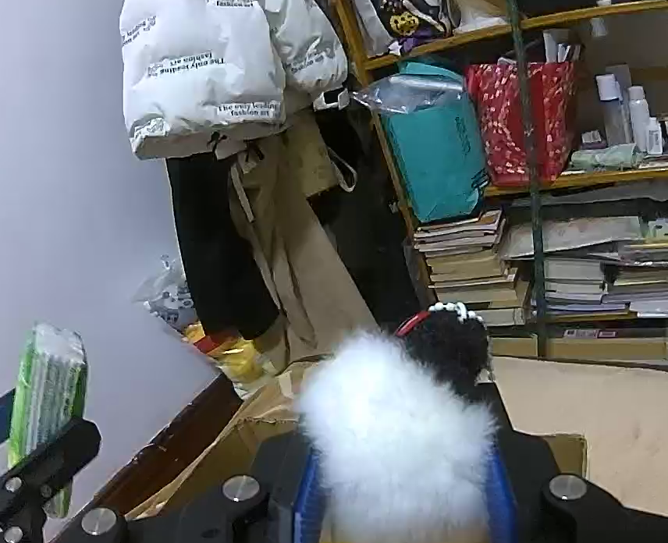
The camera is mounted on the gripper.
Tell me by how much the surface at column 167, row 466 is farther from the camera than the surface at column 229, row 174.
A: 40.9 centimetres B: 88.3 centimetres C: 19.0 centimetres D: 190.6 centimetres
C: 19.0 centimetres
Work out how far the surface at column 297, row 513 is from the camera's viewpoint.
A: 7.4 centimetres B: 10.7 centimetres C: 22.1 centimetres D: 15.3 centimetres
A: 7.4 centimetres
Using depth, how far is the surface at column 185, row 46 from the surface at column 167, row 466?
A: 206.0 centimetres B: 404.2 centimetres C: 105.0 centimetres D: 793.2 centimetres
C: 105.0 centimetres
distance camera the surface at column 214, row 179
A: 216.8 centimetres B: 100.9 centimetres
B: 100.9 centimetres
please estimate depth for the surface at column 211, row 171
A: 100.4 centimetres B: 69.7 centimetres C: 48.4 centimetres D: 33.7 centimetres
A: 100.4 centimetres
